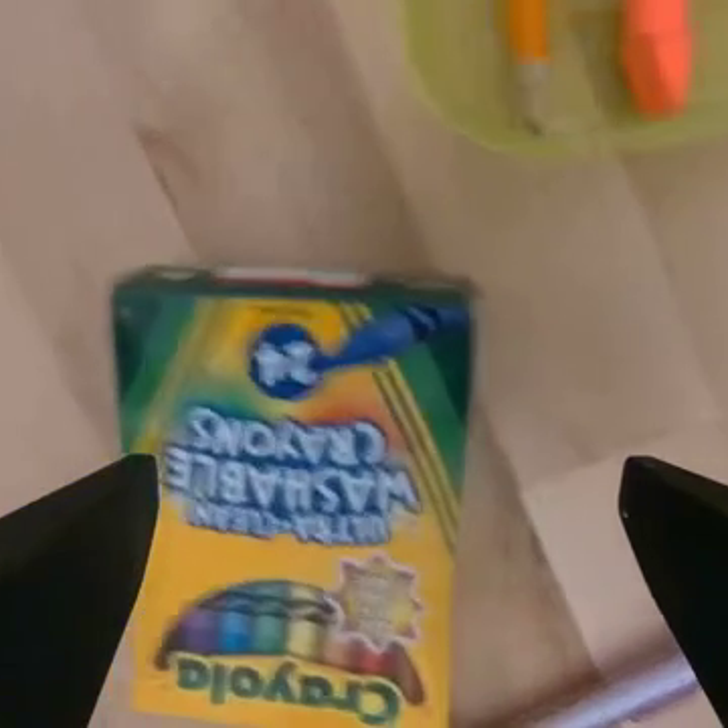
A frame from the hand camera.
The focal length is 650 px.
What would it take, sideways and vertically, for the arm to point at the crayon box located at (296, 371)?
1.8 cm left and 1.0 cm up.
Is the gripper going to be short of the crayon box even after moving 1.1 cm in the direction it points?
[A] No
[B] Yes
B
